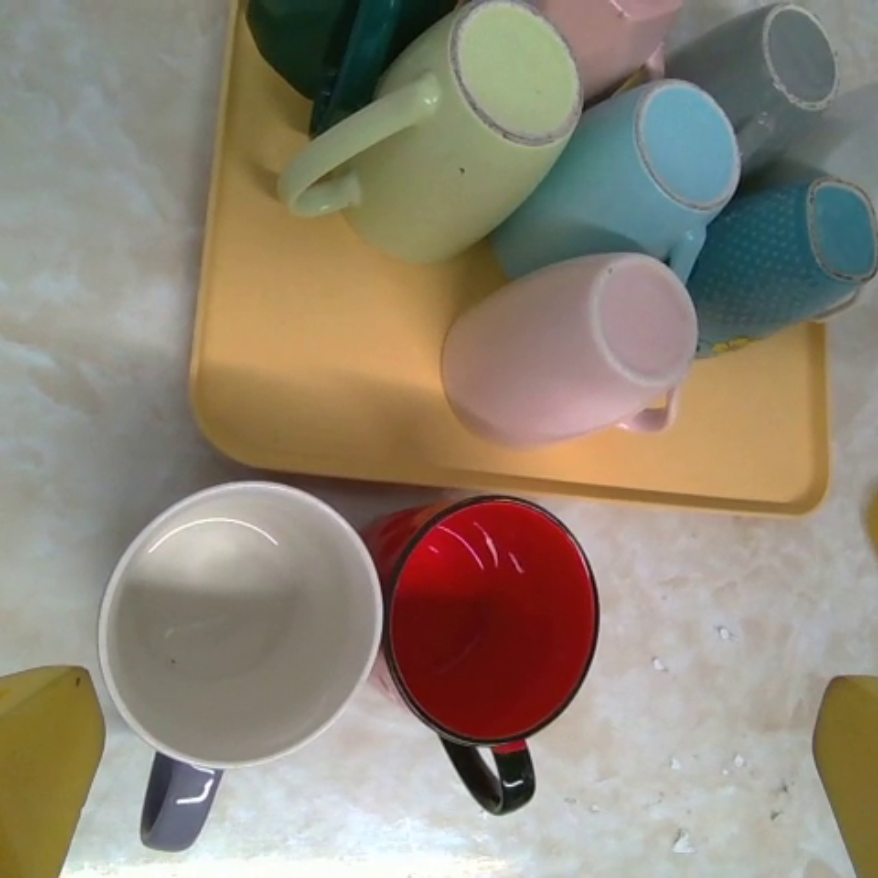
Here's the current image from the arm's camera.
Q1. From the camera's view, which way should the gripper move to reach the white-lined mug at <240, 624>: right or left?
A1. left

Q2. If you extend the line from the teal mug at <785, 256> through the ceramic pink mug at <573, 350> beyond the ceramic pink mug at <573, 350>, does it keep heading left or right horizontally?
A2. left

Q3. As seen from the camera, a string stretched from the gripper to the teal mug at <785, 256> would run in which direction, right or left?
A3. right

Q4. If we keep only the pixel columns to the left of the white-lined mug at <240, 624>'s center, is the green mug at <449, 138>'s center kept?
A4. no

